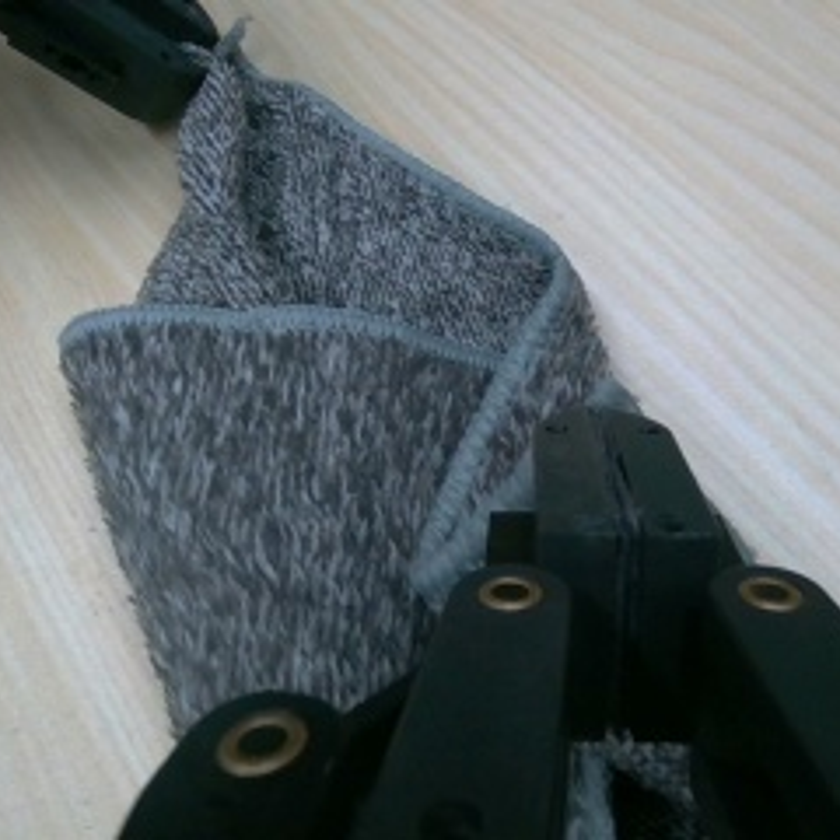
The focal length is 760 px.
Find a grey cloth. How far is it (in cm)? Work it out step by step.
Position in the image: (316, 386)
Edge pixels: (146, 636), (446, 183)
Size in the image = √((446 − 146)² + (636 − 183)²) = 543 px
True size ≈ 12.6 cm
Depth = focal length × true size / size in the image = 760 × 12.6 / 543 = 17.6 cm
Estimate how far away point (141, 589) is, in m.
0.147
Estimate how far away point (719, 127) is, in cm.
21.6
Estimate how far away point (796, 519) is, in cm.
17.2
